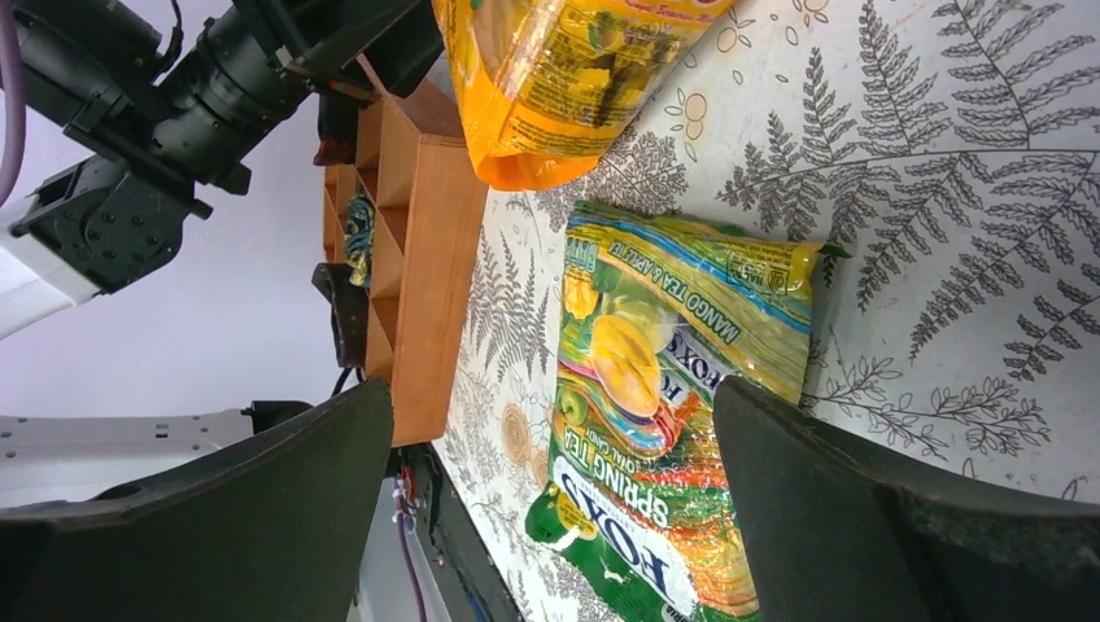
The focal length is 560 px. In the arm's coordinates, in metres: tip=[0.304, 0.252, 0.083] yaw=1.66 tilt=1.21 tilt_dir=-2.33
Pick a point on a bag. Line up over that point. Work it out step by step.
Bag: at (685, 294)
Going straight down, the gripper lands at: (697, 367)
Offset right in the image ≈ -0.007 m
Offset up in the image ≈ 0.023 m
Image right, in the arm's axes = (cos(yaw), sin(yaw)) = (cos(1.66), sin(1.66)) = (-0.089, 0.996)
Image up, in the arm's axes = (-sin(yaw), cos(yaw)) = (-0.996, -0.089)
Move = offset right · image right + offset up · image up = -0.007 · (-0.089, 0.996) + 0.023 · (-0.996, -0.089) = (-0.022, -0.009) m
New position = tip + move = (0.304, 0.252) + (-0.022, -0.009) = (0.282, 0.243) m
Distance to move = √((-0.022)² + (-0.009)²) = 0.024 m
Lined up before moving (within 0.02 m)? 0.024 ≥ 0.02, so no
